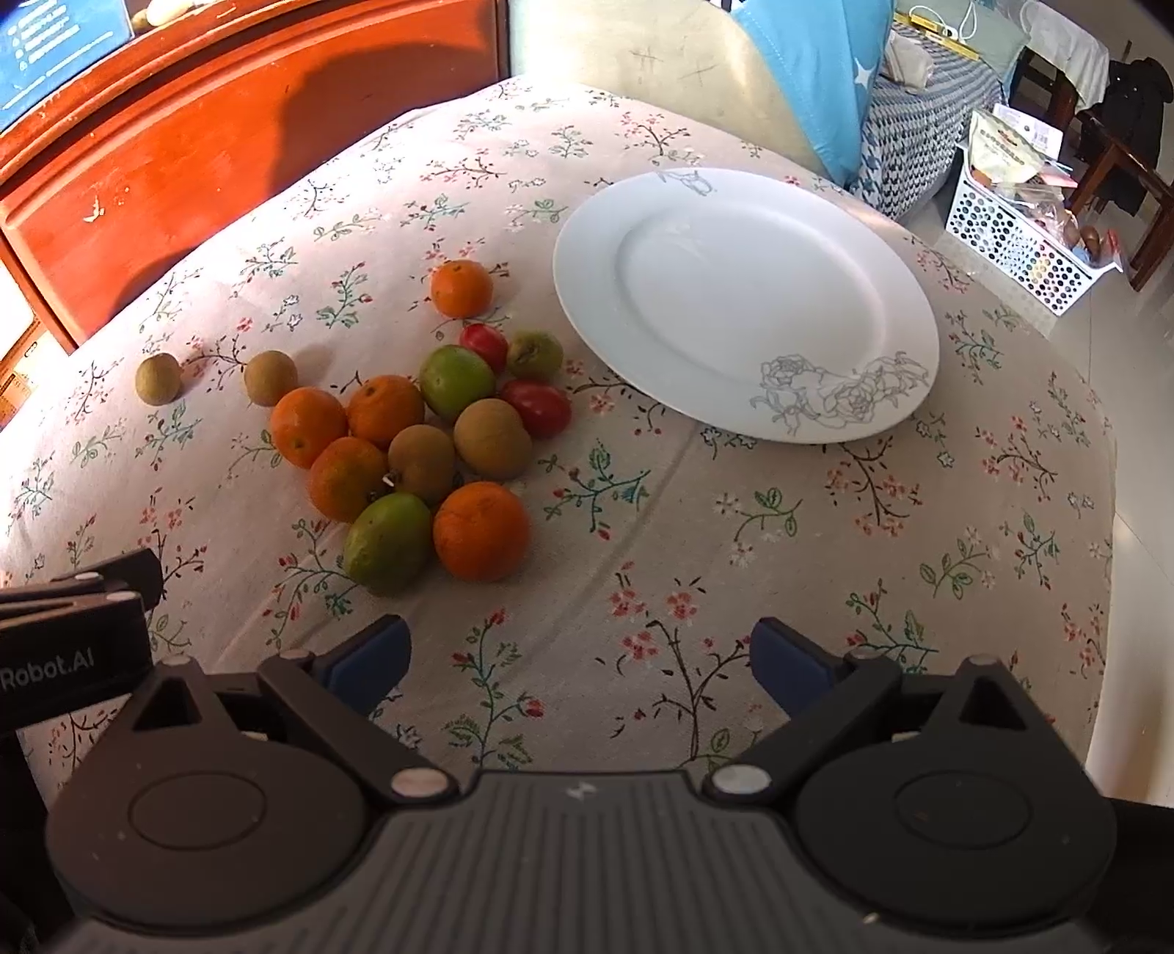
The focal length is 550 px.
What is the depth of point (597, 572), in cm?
19.1
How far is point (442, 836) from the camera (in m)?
0.047
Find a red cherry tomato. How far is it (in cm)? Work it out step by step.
Location: (544, 409)
Opposite edges: (520, 379), (560, 430)
Apparent size = √((560 − 520)² + (430 − 379)²) = 65 px
Real size ≈ 2.6 cm
Distance from the camera = focal length × real size / apparent size = 550 × 2.6 / 65 = 22.0 cm
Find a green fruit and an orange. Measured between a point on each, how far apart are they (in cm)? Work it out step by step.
Green fruit: at (389, 541), depth ≈ 17.3 cm
Orange: at (483, 525), depth ≈ 17.3 cm
Offset in the image plane ≈ 3.3 cm
Depth offset = 17.3 − 17.3 = 0.0 cm
Distance = √(offset in the image plane² + depth offset²) = √(3.3² + 0.0²) = 3.3 cm
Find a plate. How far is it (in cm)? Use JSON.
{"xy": [735, 296], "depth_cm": 25.8}
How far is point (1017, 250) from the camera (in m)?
0.799
